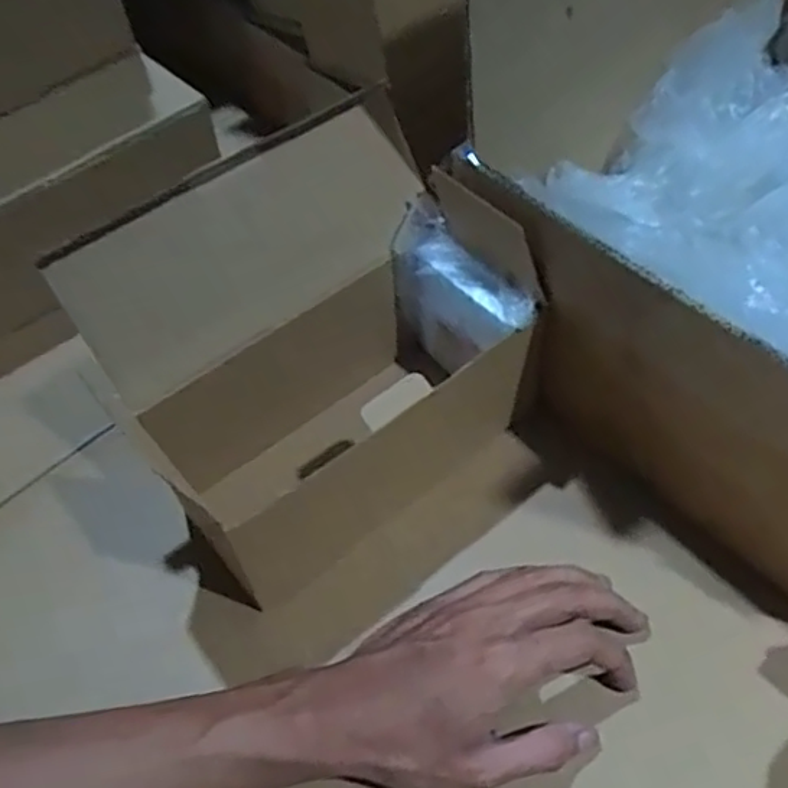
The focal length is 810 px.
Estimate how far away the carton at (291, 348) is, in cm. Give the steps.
Edge pixels: (135, 440), (522, 229)
Physical size ≈ 25.2 cm
Size in pixels = sqrt((522 - 135)^2 + (440 - 229)^2) = 441 px
Distance = focal length * physical size / size in pixels = 810 * 25.2 / 441 = 46.3 cm
